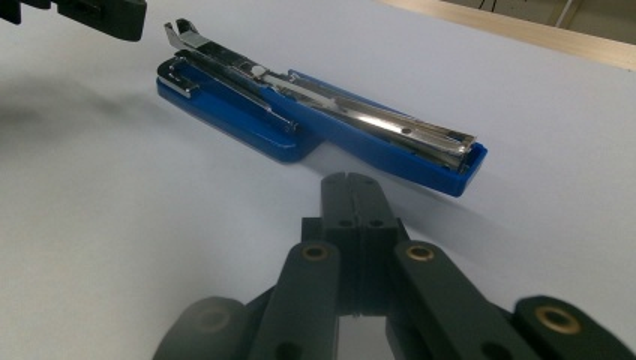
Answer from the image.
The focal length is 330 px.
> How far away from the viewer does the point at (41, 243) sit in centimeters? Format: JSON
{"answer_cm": 15.1}
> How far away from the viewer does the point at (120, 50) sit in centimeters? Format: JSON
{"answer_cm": 27.8}
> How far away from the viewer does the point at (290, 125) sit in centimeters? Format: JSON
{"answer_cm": 17.4}
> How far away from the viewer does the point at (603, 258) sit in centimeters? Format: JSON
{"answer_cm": 13.6}
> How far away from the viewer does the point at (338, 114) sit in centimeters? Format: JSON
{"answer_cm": 15.5}
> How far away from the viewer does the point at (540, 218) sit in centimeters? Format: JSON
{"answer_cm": 15.0}
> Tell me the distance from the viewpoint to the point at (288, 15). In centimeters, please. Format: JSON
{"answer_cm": 31.5}
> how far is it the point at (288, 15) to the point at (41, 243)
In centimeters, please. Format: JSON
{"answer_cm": 27.0}
